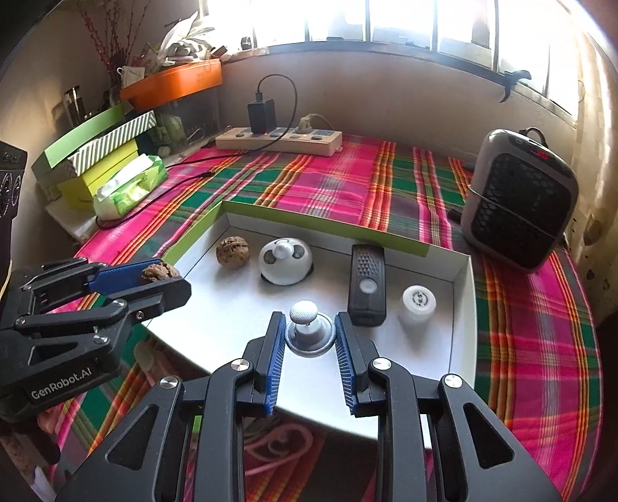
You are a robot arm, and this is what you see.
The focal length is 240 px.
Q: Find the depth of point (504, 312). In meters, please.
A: 0.159
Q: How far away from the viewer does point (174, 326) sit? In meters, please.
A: 0.166
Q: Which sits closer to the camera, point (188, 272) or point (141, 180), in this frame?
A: point (188, 272)
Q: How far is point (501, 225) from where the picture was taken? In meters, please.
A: 0.174
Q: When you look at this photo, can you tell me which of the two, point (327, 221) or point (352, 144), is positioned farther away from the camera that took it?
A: point (352, 144)
